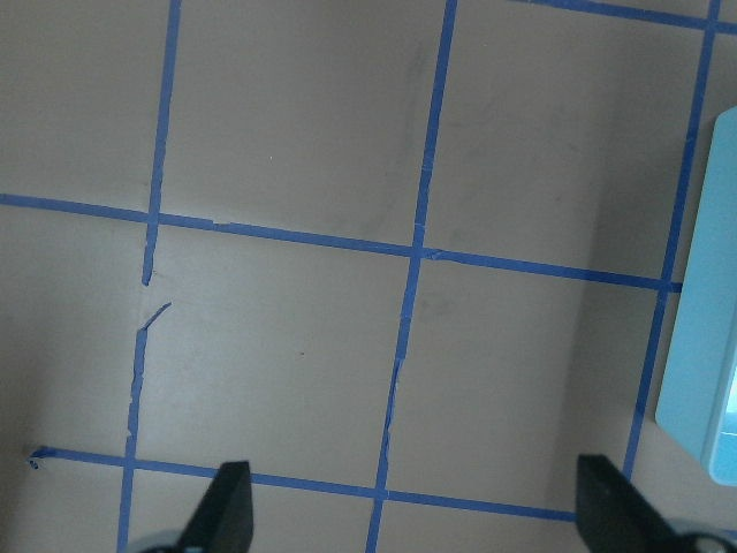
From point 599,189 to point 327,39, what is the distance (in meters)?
0.284

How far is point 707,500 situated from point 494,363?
0.261 m

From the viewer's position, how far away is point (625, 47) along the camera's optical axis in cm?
48.4

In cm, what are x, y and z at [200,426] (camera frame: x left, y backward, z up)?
(16.5, -52.0, -14.6)

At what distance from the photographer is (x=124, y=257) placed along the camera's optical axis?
50.1 centimetres

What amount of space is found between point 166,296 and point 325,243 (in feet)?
0.520

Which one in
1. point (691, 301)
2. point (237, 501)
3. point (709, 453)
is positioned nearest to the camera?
point (237, 501)

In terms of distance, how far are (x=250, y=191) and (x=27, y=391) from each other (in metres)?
0.291

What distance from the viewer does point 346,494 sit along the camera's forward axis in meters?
0.529

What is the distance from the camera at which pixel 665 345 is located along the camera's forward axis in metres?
0.515

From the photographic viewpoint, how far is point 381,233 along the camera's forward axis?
50.0 cm

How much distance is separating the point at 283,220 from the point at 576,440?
355mm

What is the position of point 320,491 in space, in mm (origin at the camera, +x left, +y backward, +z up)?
(50, -528, -212)

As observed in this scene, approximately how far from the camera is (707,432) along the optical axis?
433 millimetres

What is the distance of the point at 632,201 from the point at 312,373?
0.343 meters

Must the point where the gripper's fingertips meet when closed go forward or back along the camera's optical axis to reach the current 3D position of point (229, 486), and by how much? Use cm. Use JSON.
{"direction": "back", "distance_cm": 3.1}

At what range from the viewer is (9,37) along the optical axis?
0.478m

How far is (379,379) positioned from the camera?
51.6 cm

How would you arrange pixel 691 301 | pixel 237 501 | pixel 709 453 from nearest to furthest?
pixel 237 501
pixel 709 453
pixel 691 301

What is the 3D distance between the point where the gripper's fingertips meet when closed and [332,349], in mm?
356

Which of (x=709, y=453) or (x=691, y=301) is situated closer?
(x=709, y=453)

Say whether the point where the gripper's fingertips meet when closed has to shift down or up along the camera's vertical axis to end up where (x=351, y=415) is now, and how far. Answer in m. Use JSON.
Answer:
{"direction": "down", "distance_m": 0.077}

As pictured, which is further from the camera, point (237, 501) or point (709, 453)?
point (709, 453)

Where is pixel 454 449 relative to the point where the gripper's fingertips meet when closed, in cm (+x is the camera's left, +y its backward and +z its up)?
(-7.0, -36.5, -11.2)

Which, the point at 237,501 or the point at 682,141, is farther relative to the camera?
the point at 682,141

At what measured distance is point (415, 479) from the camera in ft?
1.731

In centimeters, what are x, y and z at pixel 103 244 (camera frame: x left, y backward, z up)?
(25.0, -50.0, 3.0)
